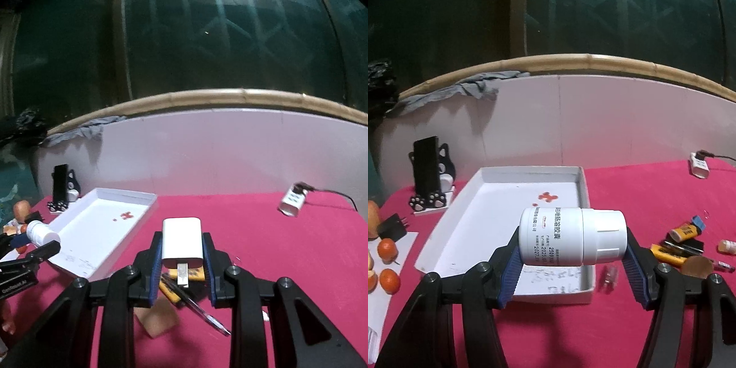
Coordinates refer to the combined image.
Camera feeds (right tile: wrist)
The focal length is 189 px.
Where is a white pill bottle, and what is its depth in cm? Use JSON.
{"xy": [572, 235], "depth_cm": 9.4}
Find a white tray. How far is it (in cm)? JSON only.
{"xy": [492, 220], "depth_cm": 32.9}
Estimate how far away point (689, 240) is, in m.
0.248
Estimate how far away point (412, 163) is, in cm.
32.6
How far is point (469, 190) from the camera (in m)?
0.370
